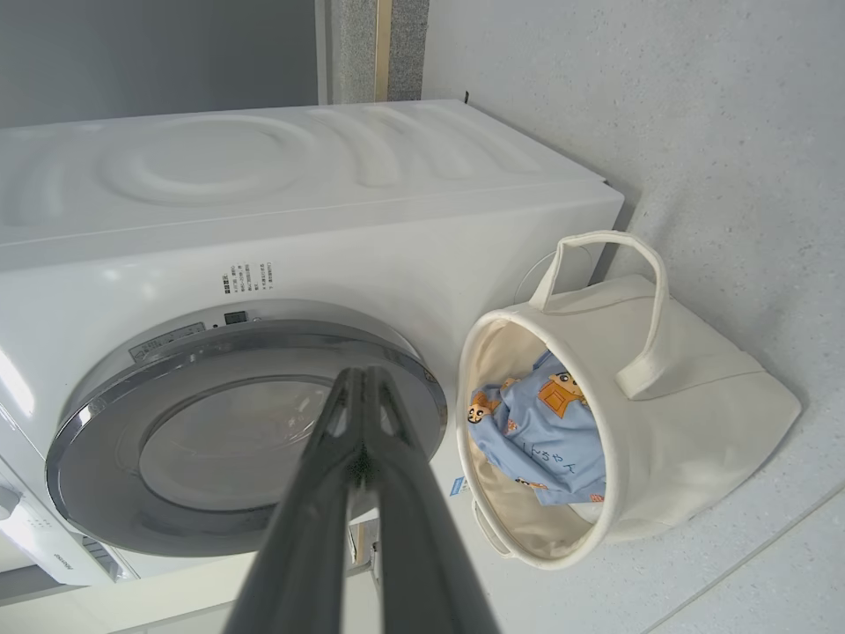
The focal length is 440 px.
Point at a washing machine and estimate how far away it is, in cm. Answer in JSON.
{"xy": [99, 298], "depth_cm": 41.2}
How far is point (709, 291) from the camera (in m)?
0.476
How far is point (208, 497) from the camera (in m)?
0.674
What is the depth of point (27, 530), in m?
0.584
